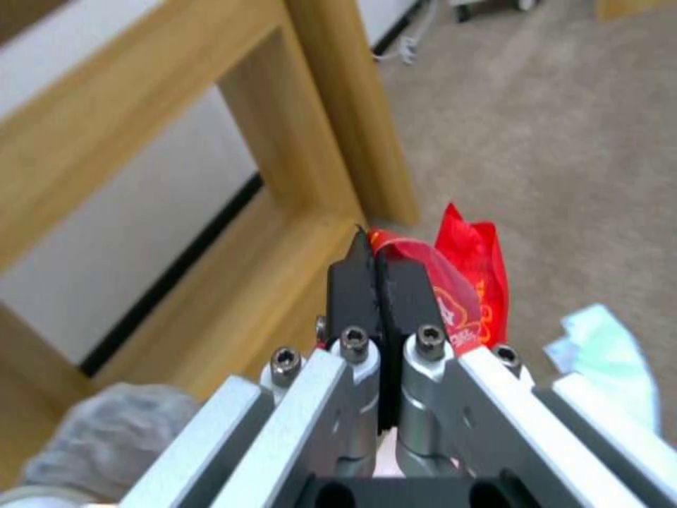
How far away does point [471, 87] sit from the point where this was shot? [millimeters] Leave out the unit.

997

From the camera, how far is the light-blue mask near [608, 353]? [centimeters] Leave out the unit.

42.4

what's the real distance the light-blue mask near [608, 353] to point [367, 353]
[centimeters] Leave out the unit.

47.5

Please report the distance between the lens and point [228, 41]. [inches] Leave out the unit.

18.9

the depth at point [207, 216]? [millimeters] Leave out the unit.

1123

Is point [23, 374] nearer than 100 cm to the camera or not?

yep

